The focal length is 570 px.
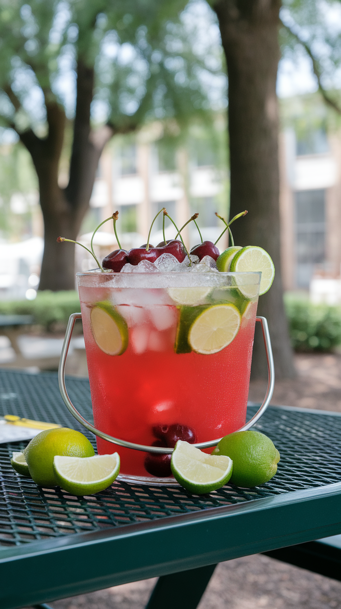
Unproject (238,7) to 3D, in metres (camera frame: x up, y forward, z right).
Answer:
(2.35, 4.49, 0.54)

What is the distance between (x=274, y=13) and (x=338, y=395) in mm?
3084

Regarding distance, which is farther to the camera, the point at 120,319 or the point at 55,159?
the point at 55,159

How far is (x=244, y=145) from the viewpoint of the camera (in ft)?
14.9

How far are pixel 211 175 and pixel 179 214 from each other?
13481 mm

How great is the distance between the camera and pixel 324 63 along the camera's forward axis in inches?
250

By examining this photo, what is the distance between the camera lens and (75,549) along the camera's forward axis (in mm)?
421

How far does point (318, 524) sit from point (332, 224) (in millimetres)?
20378

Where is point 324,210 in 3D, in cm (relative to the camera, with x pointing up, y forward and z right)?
(337, 2022, 550)

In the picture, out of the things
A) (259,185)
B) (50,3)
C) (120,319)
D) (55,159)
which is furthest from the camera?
(55,159)

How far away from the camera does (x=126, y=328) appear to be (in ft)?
2.05

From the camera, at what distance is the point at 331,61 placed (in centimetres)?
627

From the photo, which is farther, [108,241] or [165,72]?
[108,241]

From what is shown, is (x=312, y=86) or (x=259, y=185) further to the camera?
(x=312, y=86)

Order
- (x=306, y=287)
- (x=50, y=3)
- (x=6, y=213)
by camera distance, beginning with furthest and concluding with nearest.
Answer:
(x=306, y=287), (x=6, y=213), (x=50, y=3)

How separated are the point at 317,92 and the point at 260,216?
10.3 ft

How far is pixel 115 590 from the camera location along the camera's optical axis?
1.91m

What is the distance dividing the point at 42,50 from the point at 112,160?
17.9 metres

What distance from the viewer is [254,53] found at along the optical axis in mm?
4492

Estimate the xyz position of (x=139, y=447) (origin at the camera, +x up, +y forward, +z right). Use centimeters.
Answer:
(-15, 61, -3)

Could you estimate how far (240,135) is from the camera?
4.55 meters

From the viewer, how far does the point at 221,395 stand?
65cm

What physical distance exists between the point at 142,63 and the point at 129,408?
783cm
